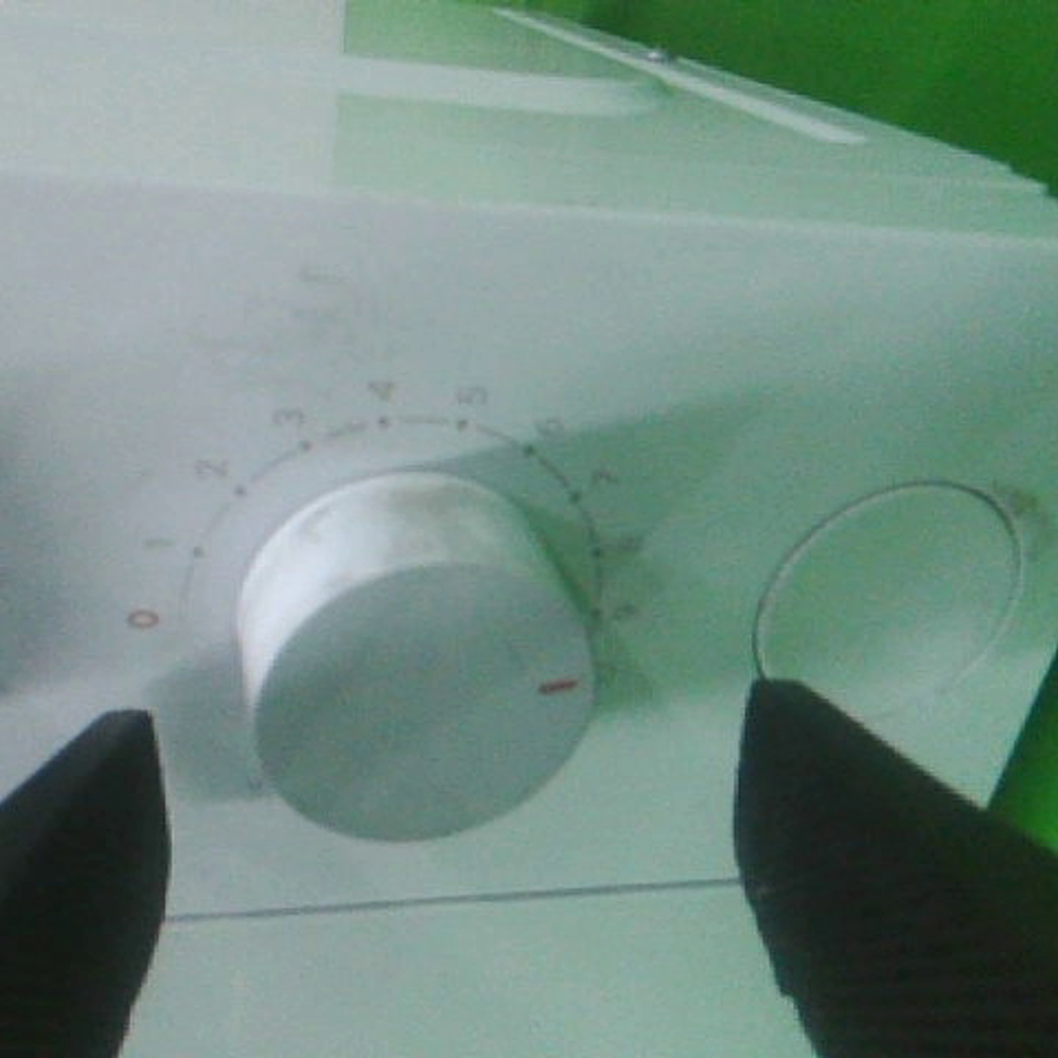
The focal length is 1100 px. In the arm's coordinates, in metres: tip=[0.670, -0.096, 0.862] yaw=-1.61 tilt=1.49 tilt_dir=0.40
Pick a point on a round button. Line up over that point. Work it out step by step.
Round button: pixel (884, 598)
Where the gripper would land: (425, 776)
Gap right in the image ≈ 0.014 m
Gap up in the image ≈ 0.023 m
Image right, in the arm's axes = (cos(yaw), sin(yaw)) = (cos(-1.61), sin(-1.61)) = (-0.039, -0.999)
Image up, in the arm's axes = (-sin(yaw), cos(yaw)) = (0.999, -0.039)
Move = gap right × image right + gap up × image up = 0.014 × (-0.039, -0.999) + 0.023 × (0.999, -0.039) = (0.022, -0.015) m
Target = tip + move = (0.670, -0.096) + (0.022, -0.015) = (0.692, -0.111) m
Length of the move = √(0.022² + (-0.015)²) = 0.027 m
Already lined up (within 0.02 m)? 0.027 ≥ 0.02, so no
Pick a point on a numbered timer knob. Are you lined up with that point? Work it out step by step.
Numbered timer knob: pixel (413, 649)
Where the gripper would land: (425, 776)
Gap right in the image ≈ 0.019 m
Gap up in the image ≈ 0.003 m
Image right, in the arm's axes = (cos(yaw), sin(yaw)) = (cos(-1.61), sin(-1.61)) = (-0.039, -0.999)
Image up, in the arm's axes = (-sin(yaw), cos(yaw)) = (0.999, -0.039)
Move = gap right × image right + gap up × image up = 0.019 × (-0.039, -0.999) + 0.003 × (0.999, -0.039) = (0.002, -0.019) m
Target = tip + move = (0.670, -0.096) + (0.002, -0.019) = (0.672, -0.115) m
Length of the move = √(0.002² + (-0.019)²) = 0.019 m
Lined up (within 0.02 m)? 0.019 < 0.02, so yes
